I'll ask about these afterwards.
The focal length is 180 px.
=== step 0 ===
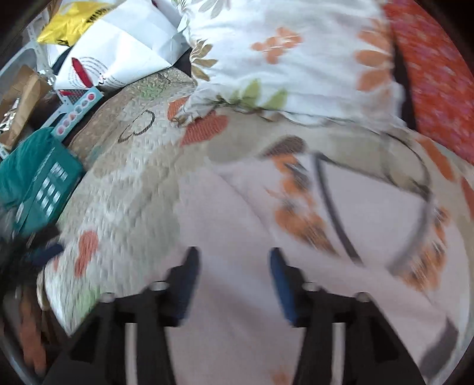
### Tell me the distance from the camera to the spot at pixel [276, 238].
About 182 mm

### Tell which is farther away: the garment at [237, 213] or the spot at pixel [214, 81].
The spot at pixel [214, 81]

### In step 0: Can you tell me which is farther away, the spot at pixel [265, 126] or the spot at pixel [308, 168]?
The spot at pixel [265, 126]

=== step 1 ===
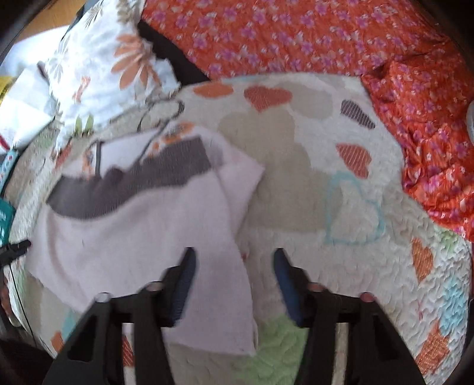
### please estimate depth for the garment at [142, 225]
About 171 mm

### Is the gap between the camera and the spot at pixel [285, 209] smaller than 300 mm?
Yes

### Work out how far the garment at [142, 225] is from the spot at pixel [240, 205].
About 105 mm

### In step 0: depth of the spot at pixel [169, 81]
About 467 mm

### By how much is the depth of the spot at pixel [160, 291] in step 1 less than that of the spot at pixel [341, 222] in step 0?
97 mm

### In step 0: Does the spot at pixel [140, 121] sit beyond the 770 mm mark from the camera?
No

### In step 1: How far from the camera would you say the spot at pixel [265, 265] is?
About 167 mm

